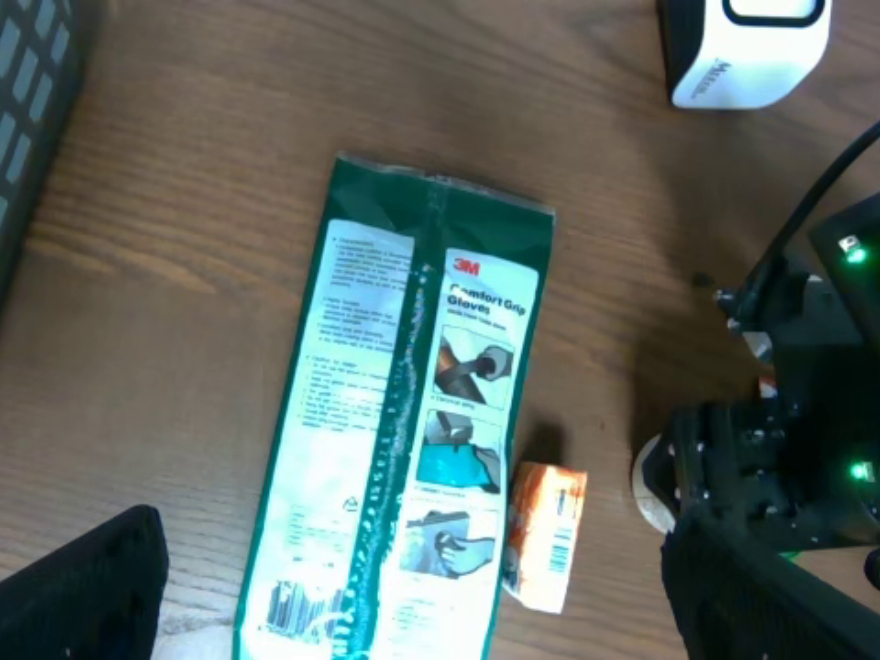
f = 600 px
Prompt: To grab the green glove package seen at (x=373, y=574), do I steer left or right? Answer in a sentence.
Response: Compared with the jaws, the green glove package seen at (x=373, y=574) is off to the left.

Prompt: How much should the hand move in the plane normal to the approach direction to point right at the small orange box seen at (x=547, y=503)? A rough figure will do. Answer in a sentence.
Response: In the gripper frame, pointing the fingers straight at the small orange box seen at (x=547, y=503) calls for a shift of 7 cm right and 15 cm down.

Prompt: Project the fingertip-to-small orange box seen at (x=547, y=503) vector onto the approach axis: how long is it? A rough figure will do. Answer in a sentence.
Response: Along where the gripper points, the separation between its tips and the small orange box seen at (x=547, y=503) is 18 cm.

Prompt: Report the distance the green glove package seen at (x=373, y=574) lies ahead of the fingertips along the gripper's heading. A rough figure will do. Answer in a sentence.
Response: The forward offset of the green glove package seen at (x=373, y=574) from the gripper's fingertips along the gripper's axis is 15 cm.

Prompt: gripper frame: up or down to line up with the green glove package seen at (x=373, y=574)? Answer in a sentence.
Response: For pointing at the green glove package seen at (x=373, y=574), the required vertical shift in the end effector's frame is down.

